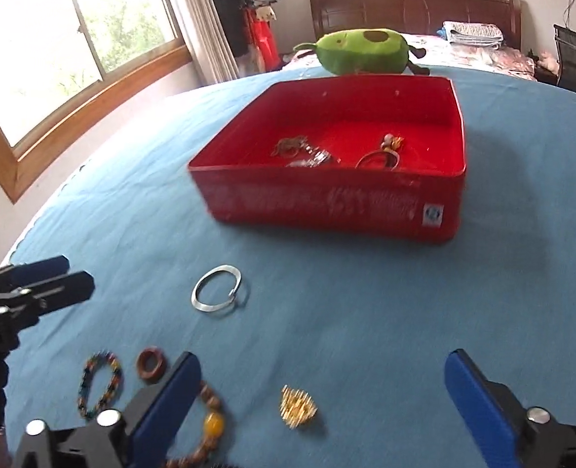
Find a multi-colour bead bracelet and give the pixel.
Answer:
(86,384)

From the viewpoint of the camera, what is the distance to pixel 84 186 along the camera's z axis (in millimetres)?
566

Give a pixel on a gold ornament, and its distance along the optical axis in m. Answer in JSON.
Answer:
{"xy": [298, 407], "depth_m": 0.166}

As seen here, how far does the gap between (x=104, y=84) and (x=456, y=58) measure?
2.195 meters

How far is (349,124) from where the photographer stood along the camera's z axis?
0.406m

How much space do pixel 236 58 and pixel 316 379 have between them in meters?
2.471

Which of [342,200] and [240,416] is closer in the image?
[240,416]

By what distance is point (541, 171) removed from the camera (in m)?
0.253

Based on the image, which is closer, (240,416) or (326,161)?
(240,416)

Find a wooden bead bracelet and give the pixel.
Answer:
(214, 424)

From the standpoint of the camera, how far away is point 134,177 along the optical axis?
1.593ft

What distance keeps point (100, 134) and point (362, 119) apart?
1.532m

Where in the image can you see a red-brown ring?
(142, 365)

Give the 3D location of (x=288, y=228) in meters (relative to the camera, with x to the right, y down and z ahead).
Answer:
(0.000, -0.005, 0.283)

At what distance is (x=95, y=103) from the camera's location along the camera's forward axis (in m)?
1.296

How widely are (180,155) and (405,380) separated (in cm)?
46.7

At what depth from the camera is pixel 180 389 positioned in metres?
0.088

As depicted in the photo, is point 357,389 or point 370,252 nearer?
point 357,389

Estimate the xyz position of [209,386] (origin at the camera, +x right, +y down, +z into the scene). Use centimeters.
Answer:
(-5.8, 10.6, 19.1)

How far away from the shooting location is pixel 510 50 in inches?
59.56

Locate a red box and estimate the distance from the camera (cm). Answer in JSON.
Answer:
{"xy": [332, 207], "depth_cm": 24.4}

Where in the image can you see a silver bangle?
[197,298]

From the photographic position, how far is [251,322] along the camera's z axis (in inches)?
8.74
